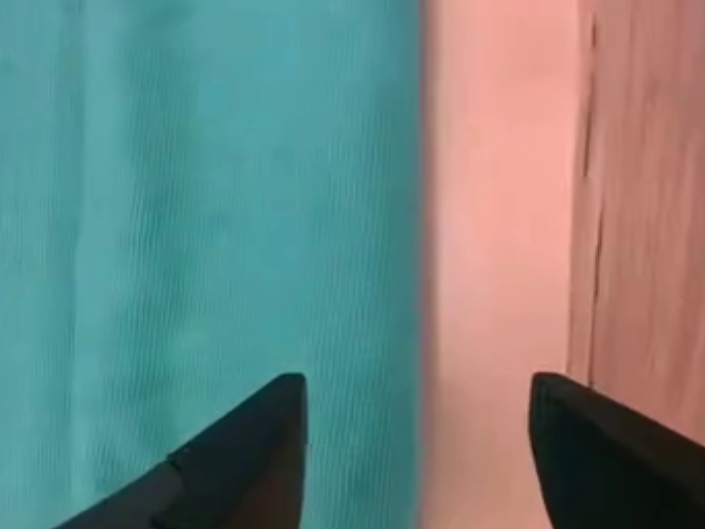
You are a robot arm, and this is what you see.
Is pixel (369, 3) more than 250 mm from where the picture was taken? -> No.
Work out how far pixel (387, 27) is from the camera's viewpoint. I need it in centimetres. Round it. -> 17 cm.
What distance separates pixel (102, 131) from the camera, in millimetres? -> 190 mm.
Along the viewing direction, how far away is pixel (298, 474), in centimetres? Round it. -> 9 cm.
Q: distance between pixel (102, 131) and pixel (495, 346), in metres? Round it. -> 0.12 m.
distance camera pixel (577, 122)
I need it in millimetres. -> 160 mm.
